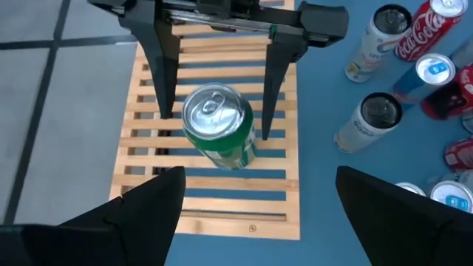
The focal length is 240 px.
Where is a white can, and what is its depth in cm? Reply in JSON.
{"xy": [386, 29], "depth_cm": 35.9}
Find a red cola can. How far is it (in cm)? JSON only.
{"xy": [439, 13], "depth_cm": 38.5}
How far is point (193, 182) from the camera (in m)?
0.312
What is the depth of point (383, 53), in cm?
39.2
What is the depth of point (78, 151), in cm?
141.2
